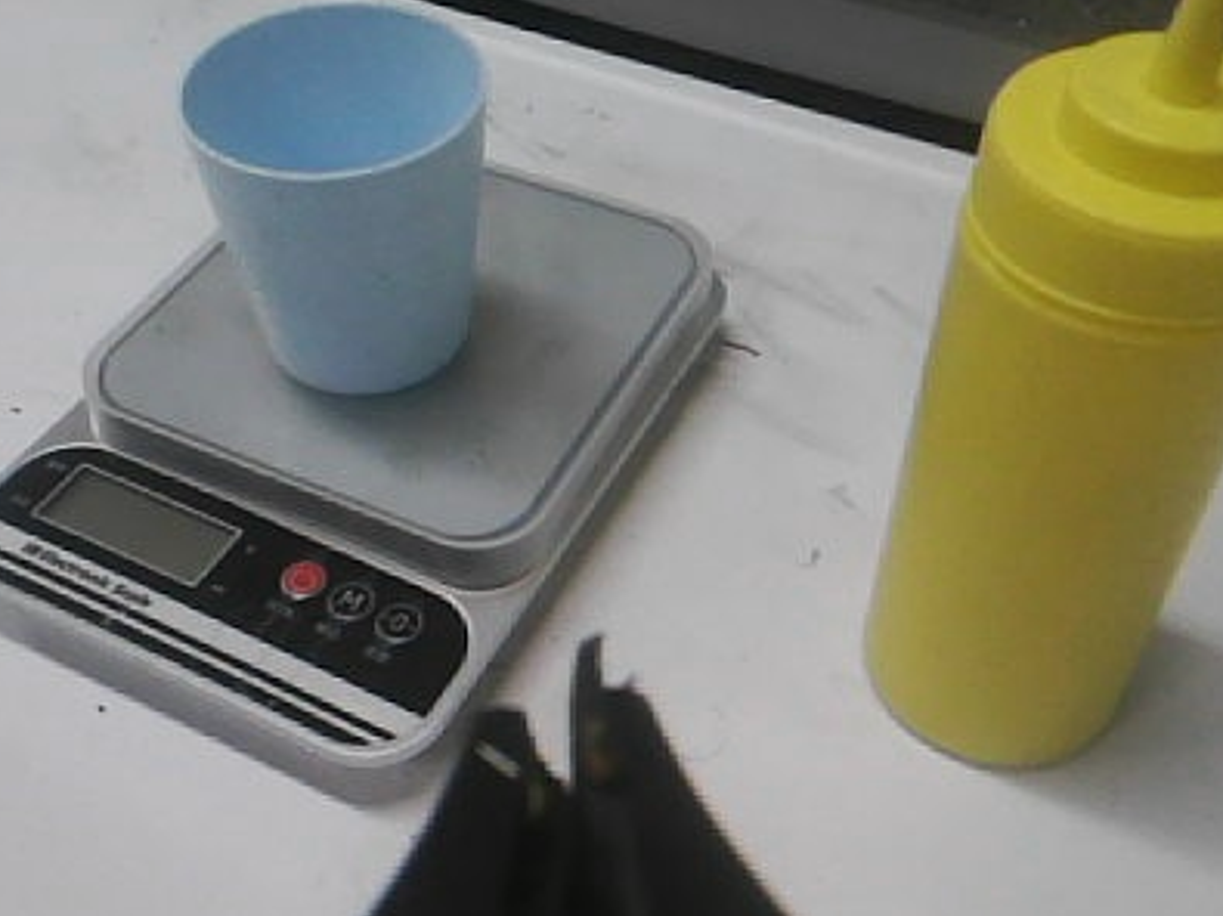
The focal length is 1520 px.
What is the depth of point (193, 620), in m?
0.38
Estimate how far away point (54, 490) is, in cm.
40.6
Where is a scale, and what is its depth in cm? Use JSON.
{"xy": [280, 561], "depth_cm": 38.9}
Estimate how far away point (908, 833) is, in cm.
35.8
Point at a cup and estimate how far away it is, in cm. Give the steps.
Location: (335, 116)
Edge pixels: (334, 4), (334, 391)
Size in pixels = 391 − 4 = 387 px
True size ≈ 10.0 cm
Distance from the camera = focal length × true size / size in pixels = 1520 × 10.0 / 387 = 39.3 cm
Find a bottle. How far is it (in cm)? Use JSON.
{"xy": [1153, 184], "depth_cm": 25.9}
